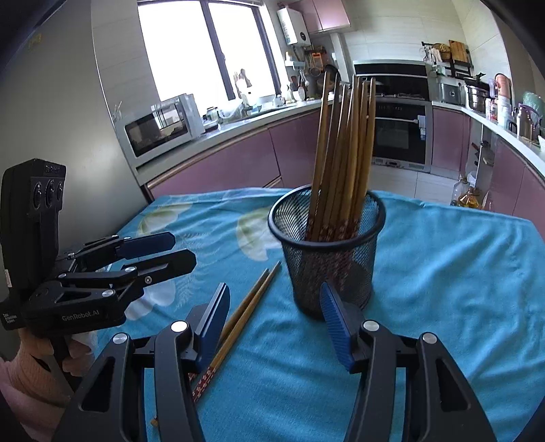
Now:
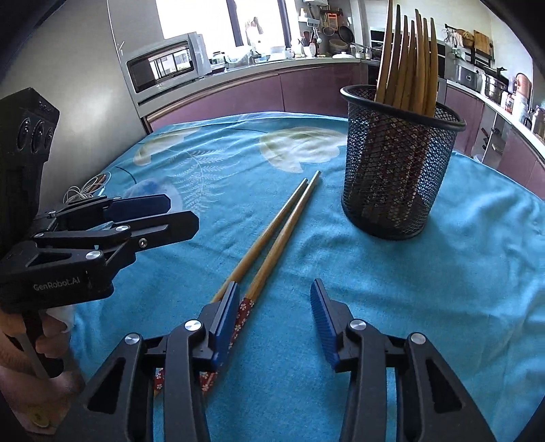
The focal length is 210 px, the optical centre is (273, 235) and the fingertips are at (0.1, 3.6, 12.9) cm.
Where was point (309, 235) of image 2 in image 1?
[262, 320]
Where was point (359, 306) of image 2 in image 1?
[292, 376]
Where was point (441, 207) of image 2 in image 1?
[388, 279]
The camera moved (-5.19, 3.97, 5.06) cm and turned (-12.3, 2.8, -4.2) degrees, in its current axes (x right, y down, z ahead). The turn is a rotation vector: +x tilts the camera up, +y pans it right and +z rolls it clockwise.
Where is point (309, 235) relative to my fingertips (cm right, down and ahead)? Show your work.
Same point in image 1: (262, 320)
Lens distortion: small
Without the rotation = (262, 320) rotated by (12.3, -2.8, 4.2) degrees = (248, 270)
Parallax in x = 248 − 309 = -61 px
Pixels from centre = 248 − 273 = -25 px
Depth = (focal length × move right − pixels from centre × move ahead) ÷ parallax = (210 × (-5.19) − (-25) × 5.06) ÷ (-61) = (-1089.9 − (-126.5)) ÷ (-61) = -963.4 ÷ (-61) = 15.8 cm
Right of the camera = (x − centre x) × depth ÷ focal length = (309 − 273) × 15.8 ÷ 210 = 2.7 cm
Down from the camera = (y − centre y) × depth ÷ focal length = (235 − 235) × 15.8 ÷ 210 = 0.0 cm
Offset = (right, down, depth) − fingertips = (2.7, 0.0, 15.8) − (0.1, 3.6, 12.9) = (2.6, -3.6, 2.9) cm
Between the fingers? no
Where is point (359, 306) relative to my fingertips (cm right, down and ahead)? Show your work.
Same point in image 1: (292, 376)
Lens distortion: too large to triangulate
Estimated depth ≈ 11.4 cm
Right of the camera ≈ 5.2 cm
Down from the camera ≈ 4.3 cm
Offset = (right, down, depth) − fingertips = (5.2, 4.3, 11.4) − (0.1, 3.6, 12.9) = (5.1, 0.7, -1.5) cm
Between the fingers? no
